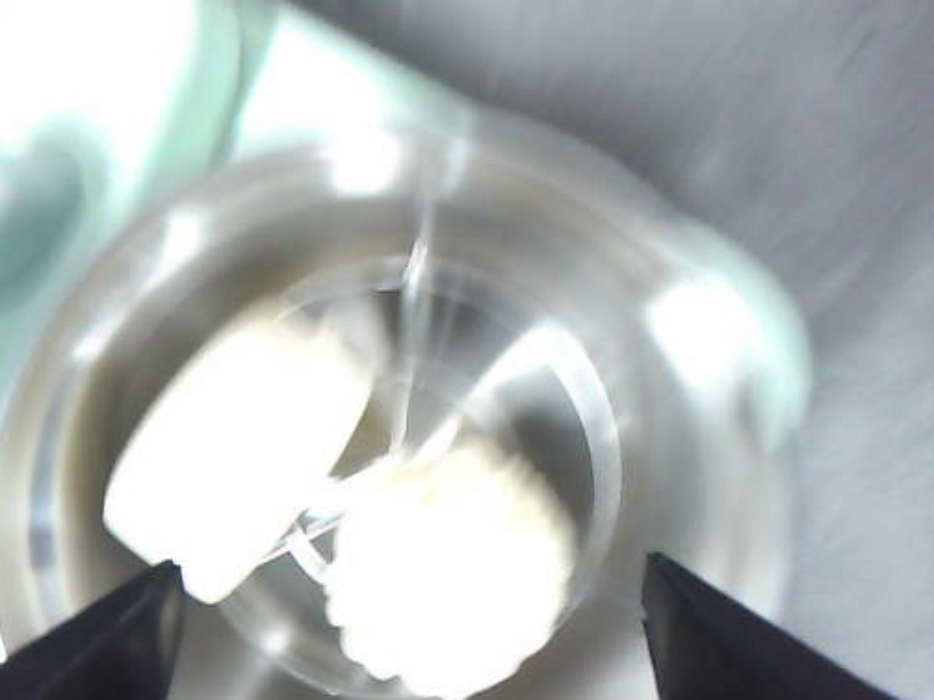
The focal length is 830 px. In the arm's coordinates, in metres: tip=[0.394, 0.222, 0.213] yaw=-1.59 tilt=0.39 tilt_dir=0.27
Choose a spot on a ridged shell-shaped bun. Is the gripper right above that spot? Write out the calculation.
Ridged shell-shaped bun: pixel (450, 569)
Going straight down, the gripper lands at: (445, 521)
Offset right in the image ≈ 0.001 m
Offset up in the image ≈ -0.009 m
Image right, in the arm's axes = (cos(yaw), sin(yaw)) = (cos(-1.59), sin(-1.59)) = (-0.019, -1.000)
Image up, in the arm's axes = (-sin(yaw), cos(yaw)) = (1.000, -0.019)
Move = offset right × image right + offset up × image up = 0.001 × (-0.019, -1.000) + (-0.009) × (1.000, -0.019) = (-0.009, -0.001) m
Goal = tip + move = (0.394, 0.222) + (-0.009, -0.001) = (0.385, 0.221) m
Distance to move = √((-0.009)² + (-0.001)²) = 0.009 m
Lined up (within 0.02 m)? 0.009 < 0.02, so yes
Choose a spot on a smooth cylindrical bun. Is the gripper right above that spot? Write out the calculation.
Smooth cylindrical bun: pixel (240, 446)
Going straight down, the gripper lands at: (445, 521)
Offset right in the image ≈ -0.041 m
Offset up in the image ≈ 0.016 m
Image right, in the arm's axes = (cos(yaw), sin(yaw)) = (cos(-1.59), sin(-1.59)) = (-0.019, -1.000)
Image up, in the arm's axes = (-sin(yaw), cos(yaw)) = (1.000, -0.019)
Move = offset right × image right + offset up × image up = -0.041 × (-0.019, -1.000) + 0.016 × (1.000, -0.019) = (0.017, 0.041) m
Goal = tip + move = (0.394, 0.222) + (0.017, 0.041) = (0.411, 0.263) m
Distance to move = √(0.017² + 0.041²) = 0.044 m
Lined up (within 0.02 m)? 0.044 ≥ 0.02, so no
